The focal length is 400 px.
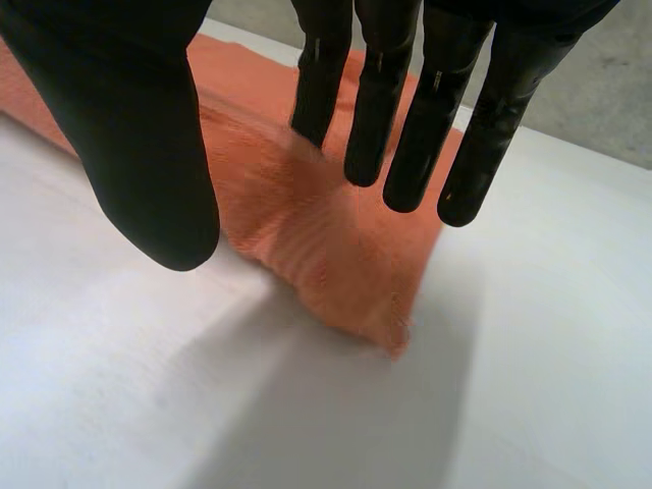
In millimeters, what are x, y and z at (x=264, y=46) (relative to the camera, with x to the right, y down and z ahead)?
(-94, -317, 649)

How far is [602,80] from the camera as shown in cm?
51.6

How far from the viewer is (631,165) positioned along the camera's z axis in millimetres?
526

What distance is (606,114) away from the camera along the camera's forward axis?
1.738 feet

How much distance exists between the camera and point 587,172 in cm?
45.9

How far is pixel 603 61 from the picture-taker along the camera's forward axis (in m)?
0.507

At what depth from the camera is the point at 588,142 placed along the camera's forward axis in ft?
1.806

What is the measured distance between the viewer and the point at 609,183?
0.441 meters

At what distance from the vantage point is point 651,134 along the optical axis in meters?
0.519

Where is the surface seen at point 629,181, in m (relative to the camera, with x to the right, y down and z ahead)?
(0.360, -0.070, 0.467)

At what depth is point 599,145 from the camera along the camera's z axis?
1.795 feet

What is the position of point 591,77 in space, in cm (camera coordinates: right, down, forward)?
(35.2, -21.4, 52.0)
